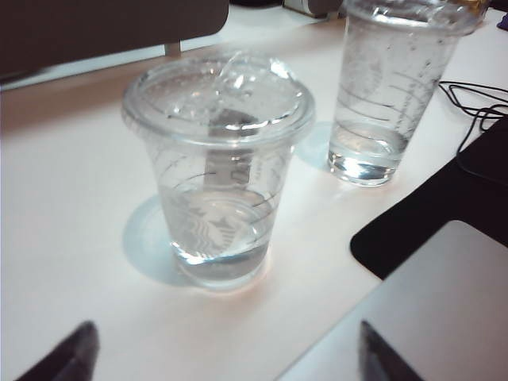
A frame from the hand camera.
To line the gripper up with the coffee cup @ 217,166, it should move 0.012 meters left and 0.008 meters up.
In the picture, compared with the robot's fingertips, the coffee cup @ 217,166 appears higher.
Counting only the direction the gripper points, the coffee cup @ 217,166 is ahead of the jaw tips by 0.088 meters.
